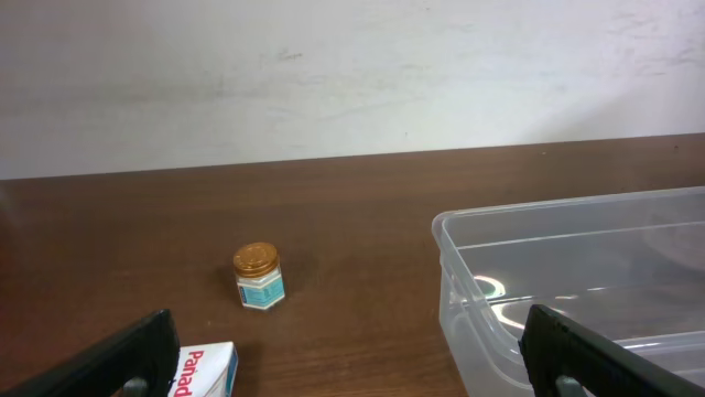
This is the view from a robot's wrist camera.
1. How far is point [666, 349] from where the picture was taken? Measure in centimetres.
17.5 centimeters
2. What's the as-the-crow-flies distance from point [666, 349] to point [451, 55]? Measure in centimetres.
49.3 centimeters
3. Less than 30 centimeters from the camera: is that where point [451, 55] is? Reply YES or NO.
NO
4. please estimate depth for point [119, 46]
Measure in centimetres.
51.9 centimeters
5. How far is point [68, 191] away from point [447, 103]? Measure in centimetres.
62.2 centimeters
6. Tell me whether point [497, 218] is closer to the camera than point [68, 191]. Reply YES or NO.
YES
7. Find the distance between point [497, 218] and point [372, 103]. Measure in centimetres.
36.8 centimeters
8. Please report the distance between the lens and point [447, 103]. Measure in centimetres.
60.1 centimeters
